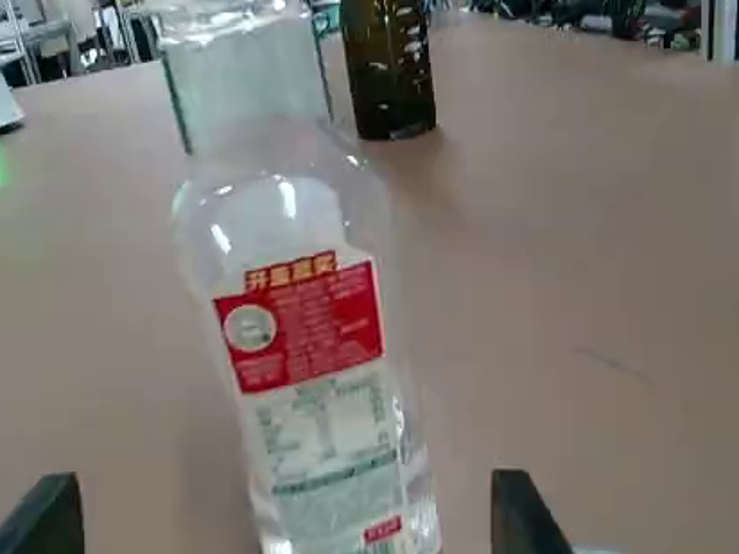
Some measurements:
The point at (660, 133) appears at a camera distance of 24 in.
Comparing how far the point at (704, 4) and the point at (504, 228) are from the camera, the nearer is the point at (504, 228).
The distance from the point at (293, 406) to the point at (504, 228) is 12 in.
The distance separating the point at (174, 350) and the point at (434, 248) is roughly 7 in.
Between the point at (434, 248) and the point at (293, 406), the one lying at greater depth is the point at (434, 248).
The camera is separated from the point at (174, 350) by 15 in.
